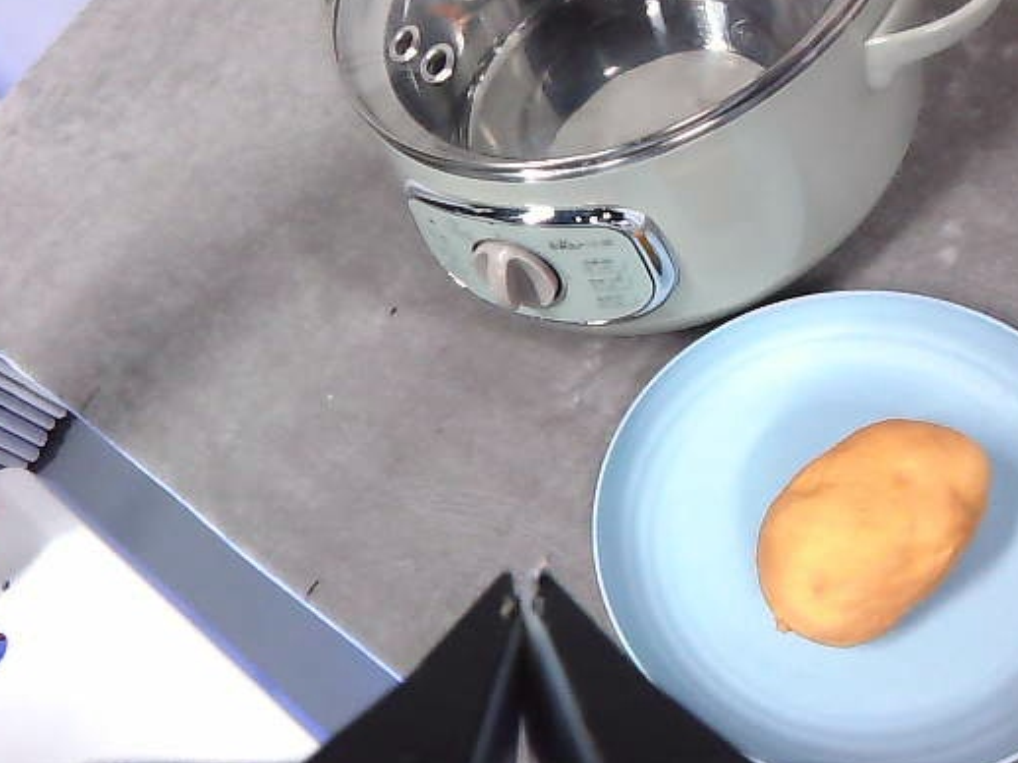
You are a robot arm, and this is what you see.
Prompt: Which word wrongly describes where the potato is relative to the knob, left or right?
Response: Left.

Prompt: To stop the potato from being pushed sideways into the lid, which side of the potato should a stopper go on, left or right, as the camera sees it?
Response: Left.

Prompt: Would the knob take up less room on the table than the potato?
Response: Yes.

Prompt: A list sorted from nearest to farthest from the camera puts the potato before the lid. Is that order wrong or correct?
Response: Correct.

